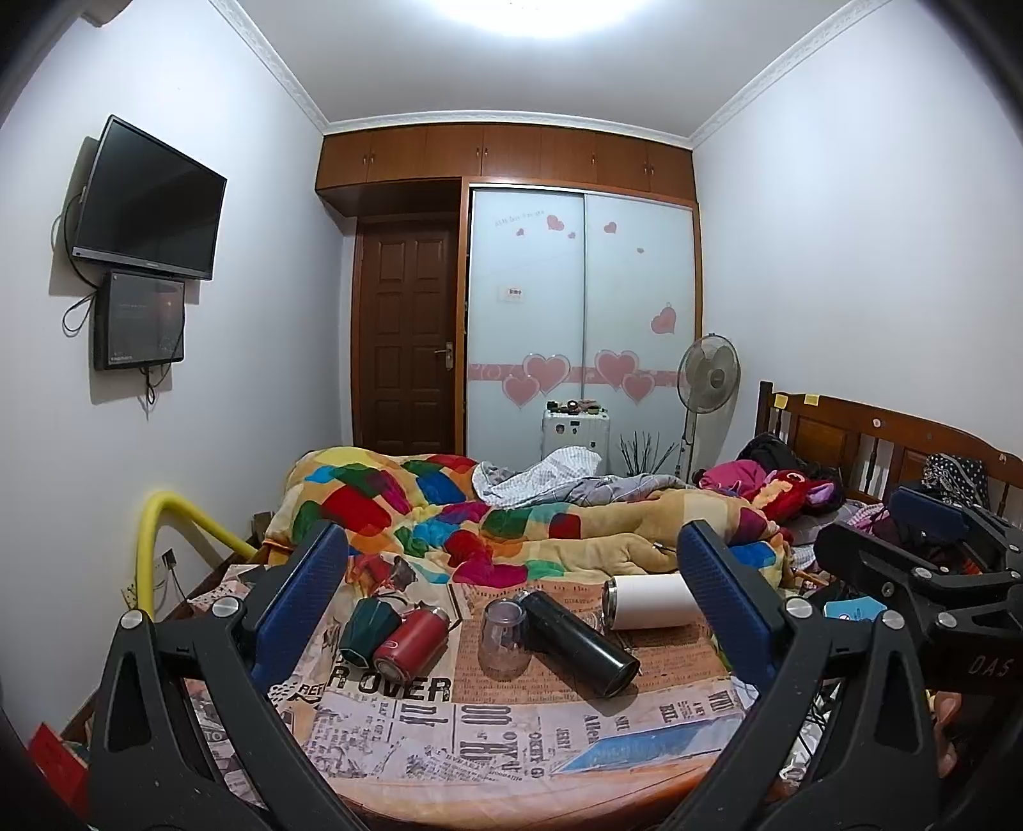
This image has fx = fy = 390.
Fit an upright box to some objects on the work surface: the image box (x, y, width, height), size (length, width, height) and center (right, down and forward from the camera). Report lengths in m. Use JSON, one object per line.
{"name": "clear glass cup", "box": [478, 599, 53, 81], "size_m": [0.059, 0.057, 0.086], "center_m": [-0.007, 0.297, 0.456]}
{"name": "dark green mug", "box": [338, 597, 64, 72], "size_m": [0.084, 0.055, 0.073], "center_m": [-0.196, 0.305, 0.447]}

